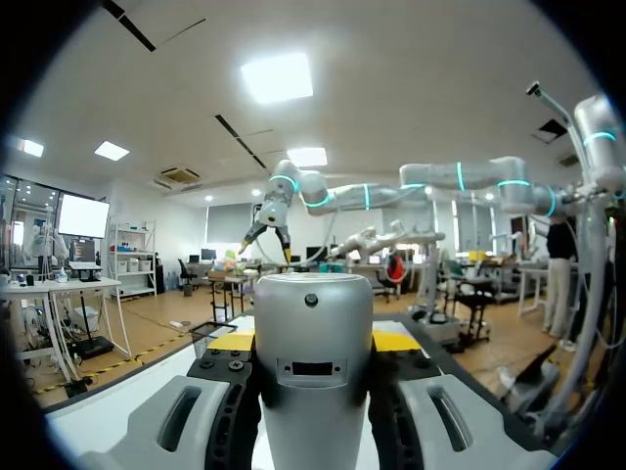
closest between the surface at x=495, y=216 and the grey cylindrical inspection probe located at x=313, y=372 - The grey cylindrical inspection probe located at x=313, y=372
